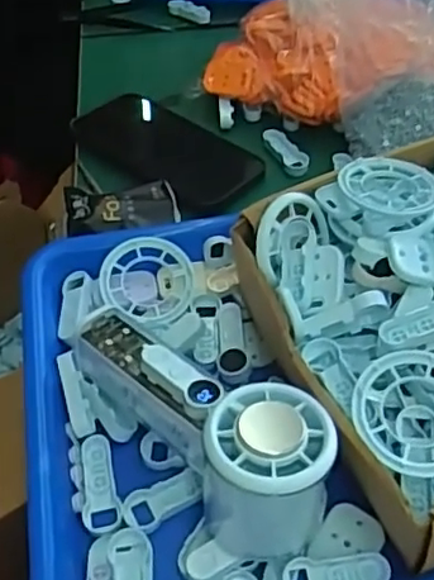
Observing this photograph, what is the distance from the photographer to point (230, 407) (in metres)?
0.33

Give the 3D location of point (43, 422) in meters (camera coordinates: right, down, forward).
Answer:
(-0.093, 0.070, 0.397)

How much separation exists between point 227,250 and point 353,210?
0.10 m

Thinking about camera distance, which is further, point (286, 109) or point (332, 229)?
point (286, 109)

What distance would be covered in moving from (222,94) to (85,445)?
0.30m

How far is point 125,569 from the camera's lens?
13.67 inches

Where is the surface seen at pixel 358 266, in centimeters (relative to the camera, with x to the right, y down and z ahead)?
(7.4, -1.2, 37.1)

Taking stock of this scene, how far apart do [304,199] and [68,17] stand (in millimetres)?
391

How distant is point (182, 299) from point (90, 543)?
0.15m

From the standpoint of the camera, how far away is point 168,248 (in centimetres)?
45.0

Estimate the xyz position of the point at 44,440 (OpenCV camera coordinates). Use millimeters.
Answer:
(-90, 78, 389)

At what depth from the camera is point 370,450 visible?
314 mm

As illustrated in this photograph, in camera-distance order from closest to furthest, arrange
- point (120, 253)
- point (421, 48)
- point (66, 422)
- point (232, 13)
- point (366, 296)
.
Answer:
point (366, 296) → point (66, 422) → point (120, 253) → point (421, 48) → point (232, 13)

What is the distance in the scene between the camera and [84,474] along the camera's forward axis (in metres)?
0.38

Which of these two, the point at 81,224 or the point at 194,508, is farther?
the point at 81,224

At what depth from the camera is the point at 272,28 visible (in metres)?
0.58

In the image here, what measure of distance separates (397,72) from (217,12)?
0.22 m

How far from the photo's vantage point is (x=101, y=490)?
0.37 m

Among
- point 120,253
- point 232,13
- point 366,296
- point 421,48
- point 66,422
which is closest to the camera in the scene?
point 366,296

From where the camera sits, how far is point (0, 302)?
0.91 meters

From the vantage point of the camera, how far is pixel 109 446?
1.268 feet

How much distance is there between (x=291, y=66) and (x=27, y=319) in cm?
27.8
